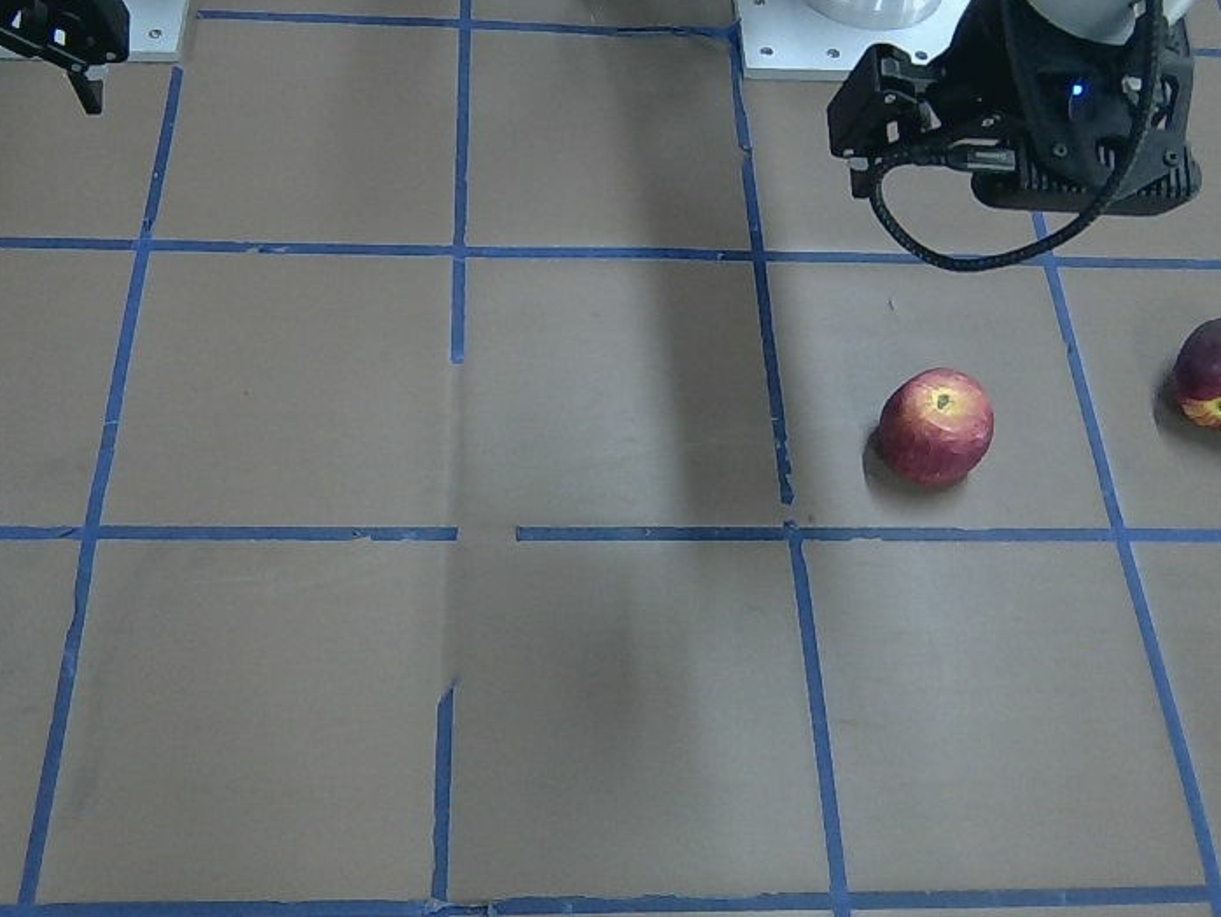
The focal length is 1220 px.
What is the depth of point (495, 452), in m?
0.883
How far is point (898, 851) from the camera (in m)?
0.765
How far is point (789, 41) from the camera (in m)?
1.083
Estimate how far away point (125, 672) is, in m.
0.797
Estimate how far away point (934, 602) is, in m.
0.842
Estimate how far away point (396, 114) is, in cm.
103.5
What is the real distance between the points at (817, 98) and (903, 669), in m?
0.500
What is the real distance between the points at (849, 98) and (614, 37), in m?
0.535
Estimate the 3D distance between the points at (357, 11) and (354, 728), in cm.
63.0
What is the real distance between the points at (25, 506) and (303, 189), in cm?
32.5
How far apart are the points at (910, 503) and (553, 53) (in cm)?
49.7
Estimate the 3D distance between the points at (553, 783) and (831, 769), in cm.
17.9
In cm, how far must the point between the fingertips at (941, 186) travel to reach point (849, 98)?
10.1
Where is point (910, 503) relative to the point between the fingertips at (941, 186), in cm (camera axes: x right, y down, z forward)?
4.9, 19.8, 22.5
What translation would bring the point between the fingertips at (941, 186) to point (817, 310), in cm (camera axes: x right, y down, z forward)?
-0.1, 5.6, 30.1
